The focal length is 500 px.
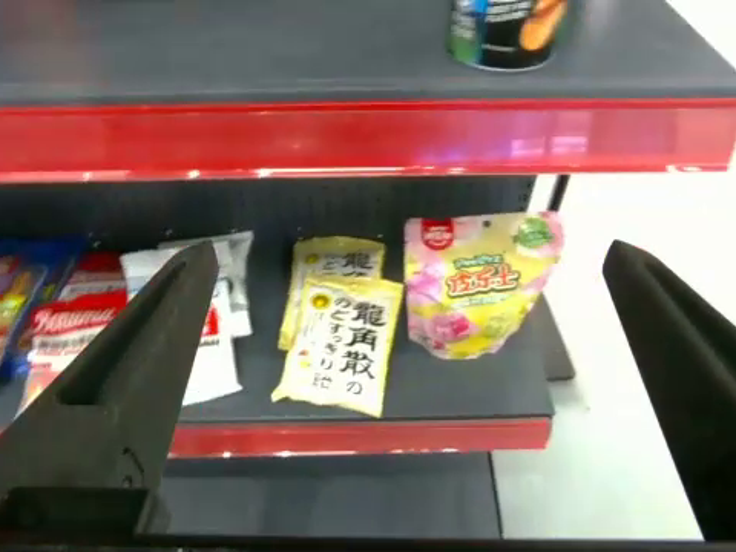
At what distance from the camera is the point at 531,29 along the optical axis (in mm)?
263

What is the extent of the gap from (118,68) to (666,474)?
1258 mm

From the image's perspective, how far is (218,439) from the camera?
0.604 metres

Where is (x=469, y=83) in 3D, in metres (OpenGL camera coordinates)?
(0.055, 0.102, -0.269)

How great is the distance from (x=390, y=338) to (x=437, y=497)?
47.5 centimetres

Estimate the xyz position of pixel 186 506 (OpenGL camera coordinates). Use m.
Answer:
(-0.337, -0.431, -0.942)

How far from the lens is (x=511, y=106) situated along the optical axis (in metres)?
0.267

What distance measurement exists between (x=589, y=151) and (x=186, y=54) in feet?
0.787

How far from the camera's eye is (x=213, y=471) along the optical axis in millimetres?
977

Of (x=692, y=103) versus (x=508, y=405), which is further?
(x=508, y=405)

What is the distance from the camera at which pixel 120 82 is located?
27.9 centimetres

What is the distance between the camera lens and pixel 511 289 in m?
0.569

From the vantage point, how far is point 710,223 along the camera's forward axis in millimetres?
1527

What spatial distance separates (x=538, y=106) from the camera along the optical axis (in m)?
0.267

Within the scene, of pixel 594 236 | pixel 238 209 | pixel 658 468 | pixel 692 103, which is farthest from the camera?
pixel 594 236

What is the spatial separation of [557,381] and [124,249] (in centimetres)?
98.9

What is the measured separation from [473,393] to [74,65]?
517 mm

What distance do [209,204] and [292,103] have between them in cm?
50.3

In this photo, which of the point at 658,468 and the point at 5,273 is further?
the point at 658,468

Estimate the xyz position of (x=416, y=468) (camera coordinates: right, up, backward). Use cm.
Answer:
(9.7, -37.8, -98.8)

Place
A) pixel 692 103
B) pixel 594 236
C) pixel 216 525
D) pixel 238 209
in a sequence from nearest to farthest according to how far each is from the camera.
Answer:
pixel 692 103 < pixel 238 209 < pixel 216 525 < pixel 594 236

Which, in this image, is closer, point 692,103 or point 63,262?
point 692,103

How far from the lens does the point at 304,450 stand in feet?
2.015
